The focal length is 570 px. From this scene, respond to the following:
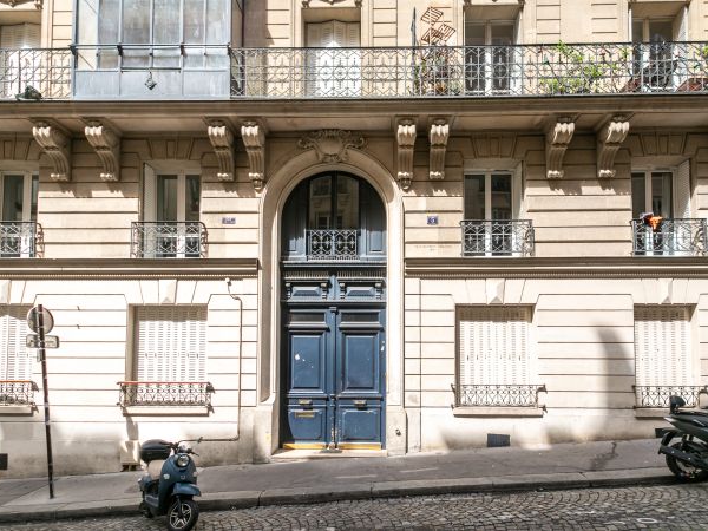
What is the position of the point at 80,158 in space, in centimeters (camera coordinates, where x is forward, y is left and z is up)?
(1088, 519, 203)

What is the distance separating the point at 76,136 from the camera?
10858 millimetres

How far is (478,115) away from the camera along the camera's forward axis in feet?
32.8

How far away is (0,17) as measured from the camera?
11.3 m

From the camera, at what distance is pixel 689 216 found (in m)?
10.6

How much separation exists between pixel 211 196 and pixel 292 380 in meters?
3.82

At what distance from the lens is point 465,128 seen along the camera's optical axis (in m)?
10.6

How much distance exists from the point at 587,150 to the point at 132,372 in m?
9.43

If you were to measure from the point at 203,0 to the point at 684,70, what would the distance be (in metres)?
8.89

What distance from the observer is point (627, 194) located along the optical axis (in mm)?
10510

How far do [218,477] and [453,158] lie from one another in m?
6.97

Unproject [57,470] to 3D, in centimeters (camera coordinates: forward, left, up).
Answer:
(1034, 536, -370)

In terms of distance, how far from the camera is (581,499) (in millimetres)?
7534

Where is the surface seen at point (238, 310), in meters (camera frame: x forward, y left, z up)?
(10.56, 2.12, -0.84)

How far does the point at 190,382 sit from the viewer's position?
10450 millimetres

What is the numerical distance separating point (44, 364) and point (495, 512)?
6.92 m

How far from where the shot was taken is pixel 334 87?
10.6m

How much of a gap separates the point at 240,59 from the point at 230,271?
3943 millimetres
